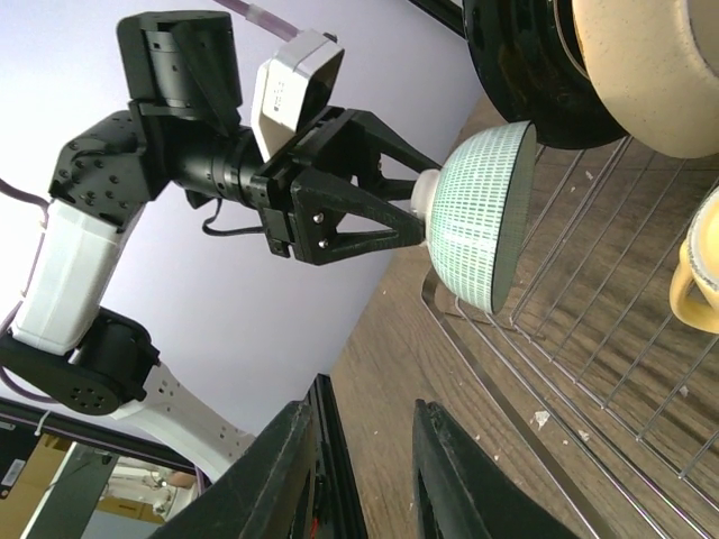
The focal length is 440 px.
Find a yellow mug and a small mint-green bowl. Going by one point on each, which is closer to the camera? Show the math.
Yellow mug: pixel (698, 266), depth ≈ 15.4 cm
Small mint-green bowl: pixel (473, 204), depth ≈ 21.4 cm
Depths: 15.4 < 21.4
Closer to the camera: yellow mug
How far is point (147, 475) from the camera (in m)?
1.429
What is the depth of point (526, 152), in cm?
22.2
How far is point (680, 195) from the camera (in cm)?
32.4
